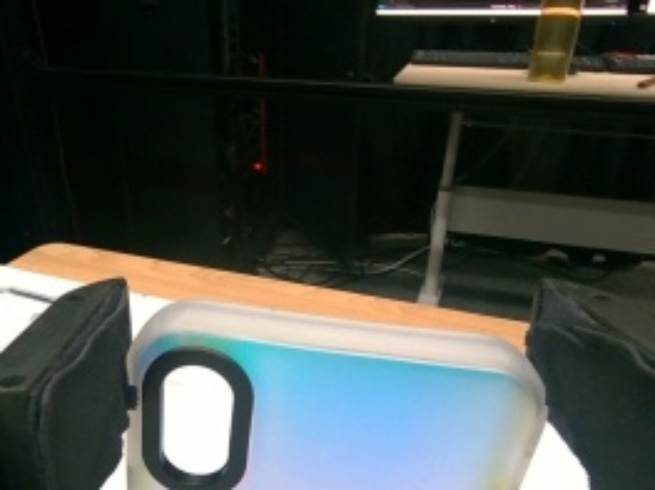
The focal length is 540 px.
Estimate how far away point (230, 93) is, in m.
1.055
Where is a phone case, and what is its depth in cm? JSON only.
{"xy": [384, 419], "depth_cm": 8.5}
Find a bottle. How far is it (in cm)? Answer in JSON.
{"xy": [559, 23], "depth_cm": 103.9}
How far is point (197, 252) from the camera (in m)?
1.650
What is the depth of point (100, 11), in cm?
142.5
